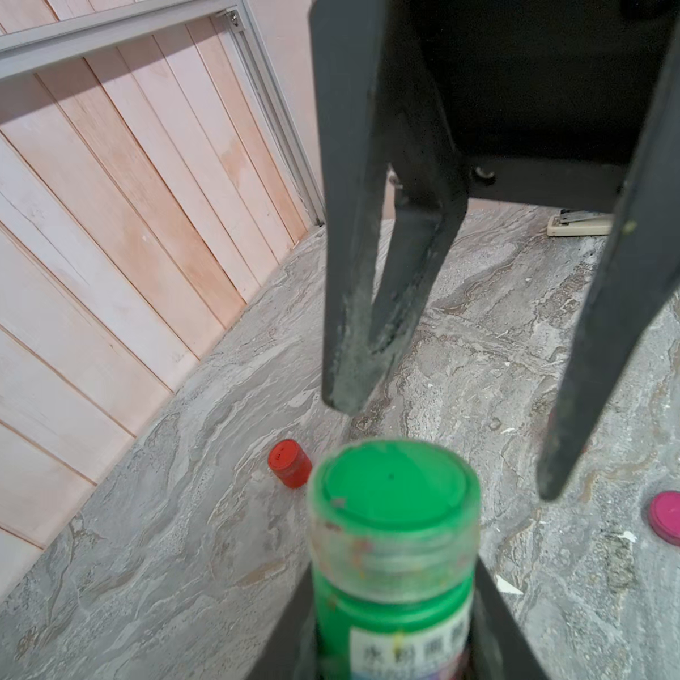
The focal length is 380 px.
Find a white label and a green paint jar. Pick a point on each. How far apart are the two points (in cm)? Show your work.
White label: at (420, 655), depth ≈ 6.2 cm
Green paint jar: at (393, 497), depth ≈ 6.4 cm
Gap across the image ≈ 2.4 cm
Depth gap = 6.4 - 6.2 = 0.2 cm
Distance = √(gap across the image² + depth gap²) = √(2.4² + 0.2²) = 2.4 cm
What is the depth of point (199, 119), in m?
0.586
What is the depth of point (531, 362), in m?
0.399
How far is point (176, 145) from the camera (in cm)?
55.8
